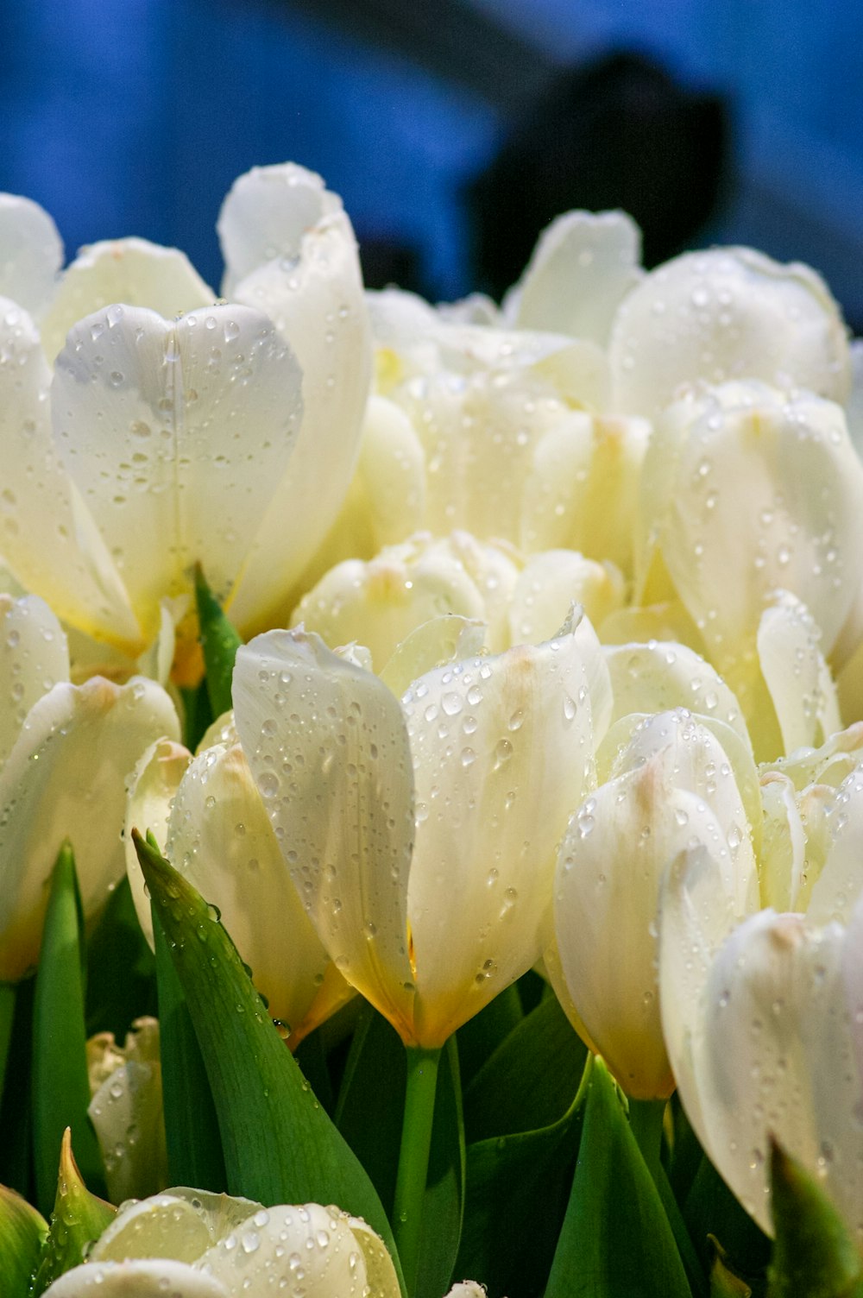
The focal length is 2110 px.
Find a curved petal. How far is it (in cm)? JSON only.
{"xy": [327, 347], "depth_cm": 33.1}
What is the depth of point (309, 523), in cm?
34.0
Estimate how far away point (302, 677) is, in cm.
26.0
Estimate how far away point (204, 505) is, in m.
0.318
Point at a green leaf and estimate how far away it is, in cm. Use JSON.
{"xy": [61, 1038], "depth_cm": 28.8}
